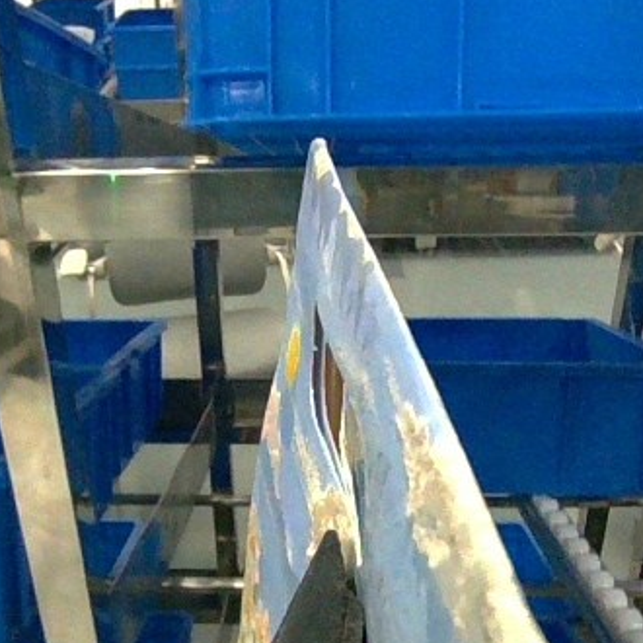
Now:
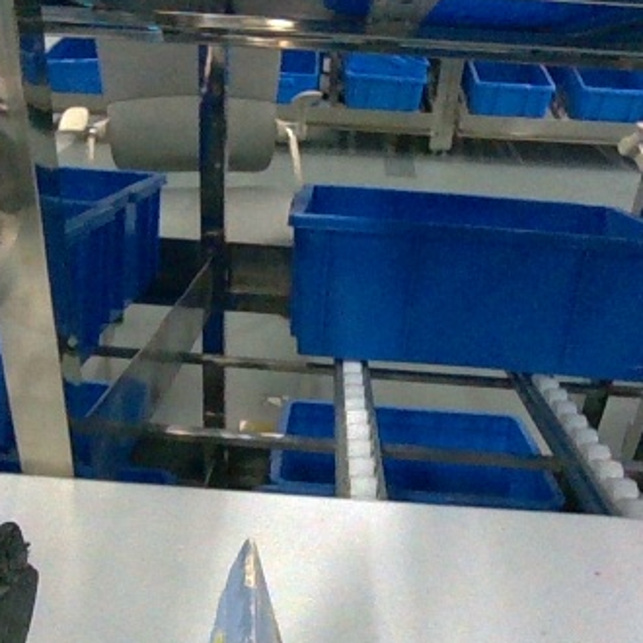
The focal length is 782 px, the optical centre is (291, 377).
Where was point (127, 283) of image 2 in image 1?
[135, 432]
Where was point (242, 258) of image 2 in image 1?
[243, 391]
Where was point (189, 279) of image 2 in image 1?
[194, 422]
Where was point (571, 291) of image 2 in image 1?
[560, 415]
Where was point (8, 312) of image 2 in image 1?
[33, 521]
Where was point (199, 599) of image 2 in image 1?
out of view
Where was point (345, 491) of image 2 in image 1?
out of view
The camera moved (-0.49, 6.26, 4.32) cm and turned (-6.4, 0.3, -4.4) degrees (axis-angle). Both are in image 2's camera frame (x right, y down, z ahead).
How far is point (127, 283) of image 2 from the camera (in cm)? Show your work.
Match in image 1: (135, 432)
Lens distortion: small
Corrected for the turn = (135, 432) rotated by (6.4, -0.3, 4.4) degrees = (130, 332)
Disparity in y = 332 - 283 = 49 px
Pixels from centre = 332 - 377 = -45 px
Depth = (focal length * move down - pixels from centre * move ahead) / disparity = (782 * 6.26 - (-45) * 4.32) / 49 = (4895.32 - (-194.4)) / 49 = 5089.72 / 49 = 103.9 cm
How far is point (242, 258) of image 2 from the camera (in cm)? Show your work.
Match in image 1: (243, 391)
Lens distortion: small
Corrected for the turn = (243, 391) rotated by (6.4, -0.3, 4.4) degrees = (241, 300)
Disparity in y = 300 - 258 = 42 px
Pixels from centre = 300 - 377 = -77 px
Depth = (focal length * move down - pixels from centre * move ahead) / disparity = (782 * 6.26 - (-77) * 4.32) / 42 = (4895.32 - (-332.64)) / 42 = 5227.96 / 42 = 124.5 cm
